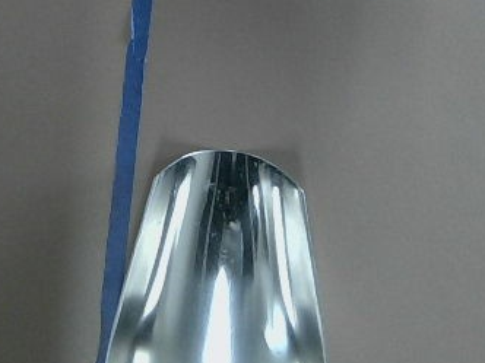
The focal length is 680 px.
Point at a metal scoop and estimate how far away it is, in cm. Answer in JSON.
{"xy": [216, 362], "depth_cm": 31.0}
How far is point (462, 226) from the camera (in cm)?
33.6
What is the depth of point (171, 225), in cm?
31.8
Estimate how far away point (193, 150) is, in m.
0.333
